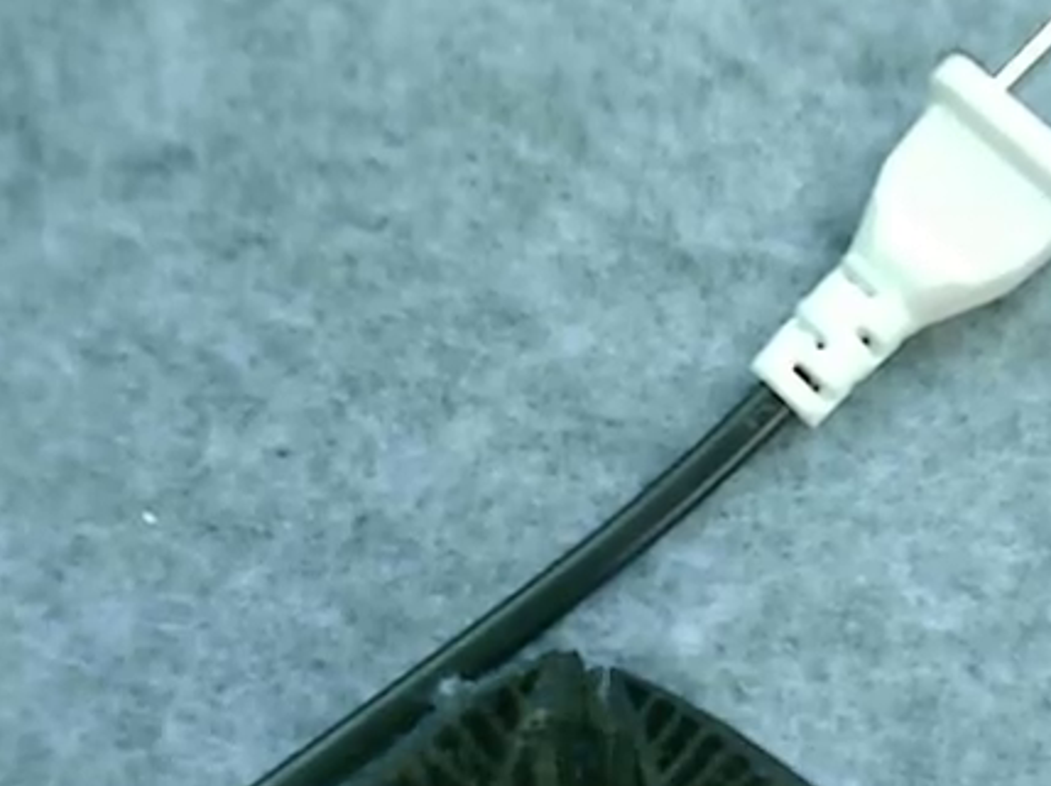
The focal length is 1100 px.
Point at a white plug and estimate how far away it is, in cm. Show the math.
Pixel: (981, 199)
Edge pixels: (881, 169), (1040, 268)
Size in the image = sqrt((1040 - 881)**2 + (268 - 169)**2) = 187 px
Actual size ~ 2.0 cm
Depth = focal length * actual size / size in the image = 1100 * 2.0 / 187 = 11.8 cm
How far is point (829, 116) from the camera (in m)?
0.134
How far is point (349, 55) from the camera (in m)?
0.133
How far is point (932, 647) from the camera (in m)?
0.129
